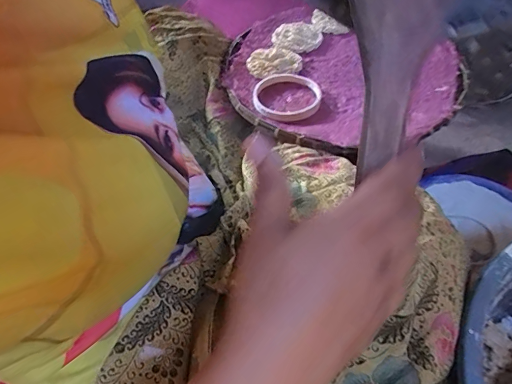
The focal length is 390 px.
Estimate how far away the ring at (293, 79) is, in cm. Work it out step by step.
Opposite edges: (252, 96), (322, 96)
True span: about 9.1 cm
Apparent span = 322 - 252 = 70 px
Depth = focal length * true span / apparent span = 390 * 9.1 / 70 = 50.7 cm
